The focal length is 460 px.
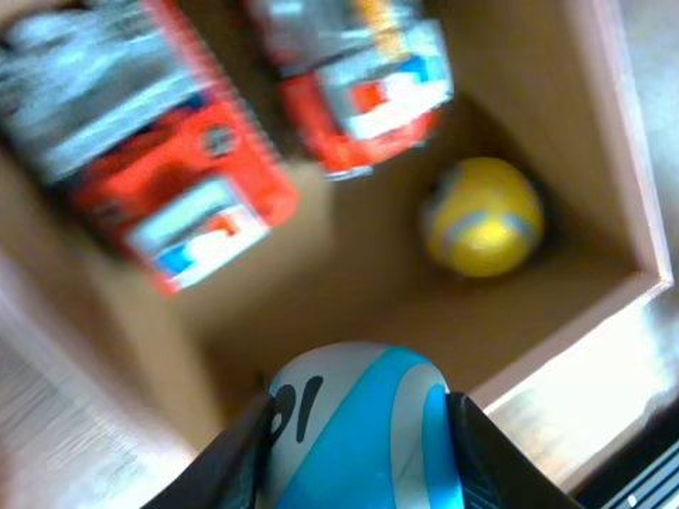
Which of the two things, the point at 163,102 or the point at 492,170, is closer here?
the point at 163,102

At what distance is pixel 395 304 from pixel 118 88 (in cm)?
16.6

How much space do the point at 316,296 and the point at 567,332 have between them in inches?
4.88

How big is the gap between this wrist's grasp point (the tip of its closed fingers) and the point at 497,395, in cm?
8.7

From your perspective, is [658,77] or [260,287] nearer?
[260,287]

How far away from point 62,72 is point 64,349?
3.16 inches

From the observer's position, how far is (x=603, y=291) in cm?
17.5

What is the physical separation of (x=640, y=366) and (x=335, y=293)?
0.845 ft

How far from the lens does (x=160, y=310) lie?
212 mm

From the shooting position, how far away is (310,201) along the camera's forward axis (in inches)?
8.95

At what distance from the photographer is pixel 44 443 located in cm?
23.6

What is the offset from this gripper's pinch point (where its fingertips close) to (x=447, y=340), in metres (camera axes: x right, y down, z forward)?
(0.044, 0.004, 0.109)

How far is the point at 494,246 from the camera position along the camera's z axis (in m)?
0.197

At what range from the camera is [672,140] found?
11.02 inches

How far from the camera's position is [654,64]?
260mm

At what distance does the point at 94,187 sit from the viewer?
148 millimetres

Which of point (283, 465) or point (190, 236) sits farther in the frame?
point (190, 236)

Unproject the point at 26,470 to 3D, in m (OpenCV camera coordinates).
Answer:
(-0.157, 0.109, 0.238)

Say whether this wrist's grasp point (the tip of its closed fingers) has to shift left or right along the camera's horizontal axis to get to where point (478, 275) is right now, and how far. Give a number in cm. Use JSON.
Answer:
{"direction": "right", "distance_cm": 6.0}

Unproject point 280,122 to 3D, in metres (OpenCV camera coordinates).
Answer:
(-0.027, -0.061, 0.212)

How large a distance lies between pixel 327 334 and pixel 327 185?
0.263 ft

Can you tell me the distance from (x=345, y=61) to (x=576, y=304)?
0.415ft

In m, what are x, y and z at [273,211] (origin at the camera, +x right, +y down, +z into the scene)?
(-0.023, -0.015, 0.164)

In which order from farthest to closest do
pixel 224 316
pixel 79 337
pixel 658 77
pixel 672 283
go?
pixel 672 283 → pixel 658 77 → pixel 224 316 → pixel 79 337

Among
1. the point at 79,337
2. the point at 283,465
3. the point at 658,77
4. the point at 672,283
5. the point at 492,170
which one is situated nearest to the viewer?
the point at 283,465

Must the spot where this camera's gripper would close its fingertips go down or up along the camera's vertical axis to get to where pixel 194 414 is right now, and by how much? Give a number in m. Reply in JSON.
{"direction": "down", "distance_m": 0.028}

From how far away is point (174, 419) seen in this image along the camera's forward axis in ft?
0.530
